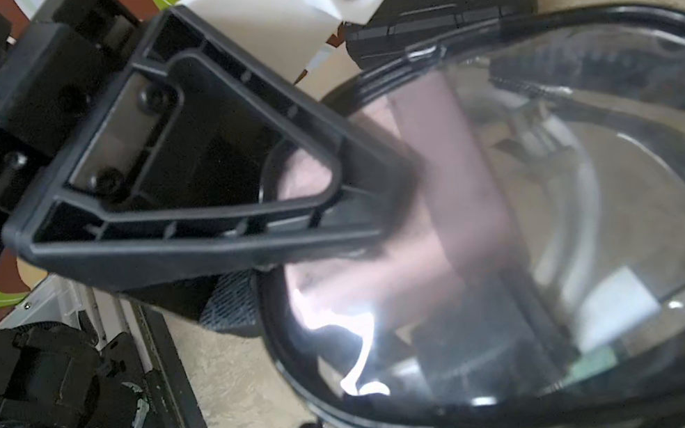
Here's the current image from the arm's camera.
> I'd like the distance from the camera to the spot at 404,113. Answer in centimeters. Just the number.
9.8
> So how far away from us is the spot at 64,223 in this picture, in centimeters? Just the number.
10.5
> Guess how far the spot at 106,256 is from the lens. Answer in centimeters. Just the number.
9.9
